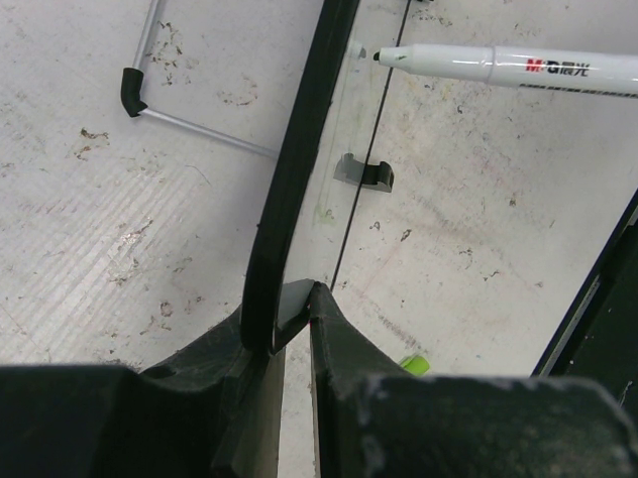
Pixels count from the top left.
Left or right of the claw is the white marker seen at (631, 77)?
right
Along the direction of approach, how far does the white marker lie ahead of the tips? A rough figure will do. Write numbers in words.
two centimetres
